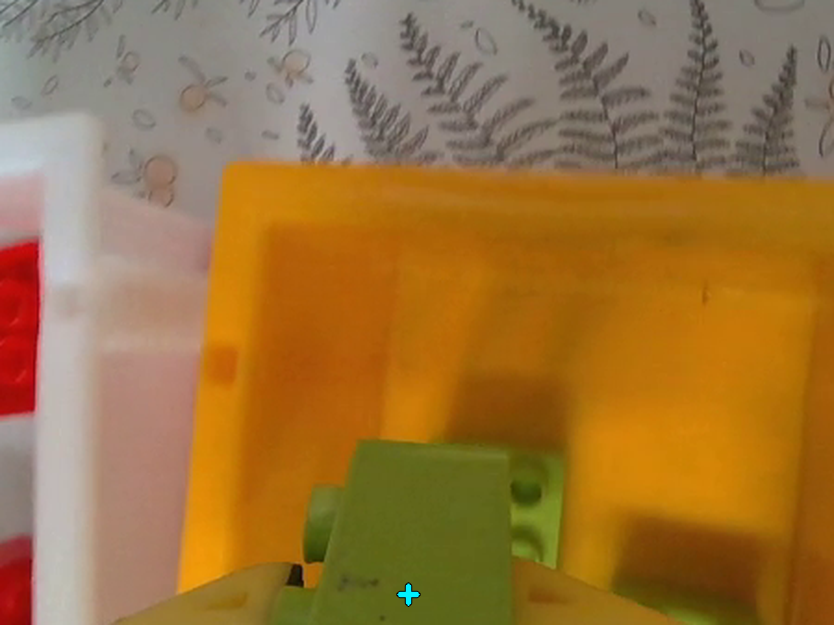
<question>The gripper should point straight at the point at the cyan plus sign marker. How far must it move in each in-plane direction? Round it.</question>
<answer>Right: 0 cm; up: 2 cm</answer>
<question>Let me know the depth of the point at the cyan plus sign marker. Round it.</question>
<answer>7 cm</answer>
